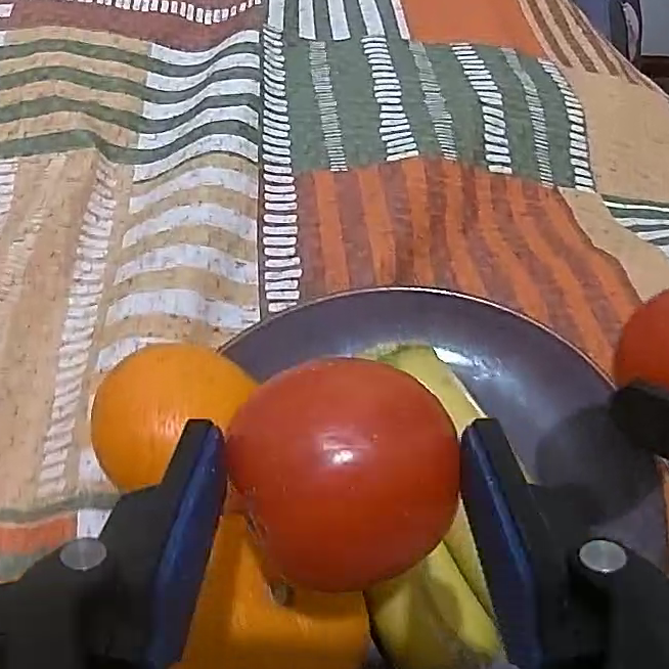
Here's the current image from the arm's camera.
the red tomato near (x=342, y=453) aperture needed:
4.2 cm
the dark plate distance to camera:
24.7 cm
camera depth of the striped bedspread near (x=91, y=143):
31.4 cm
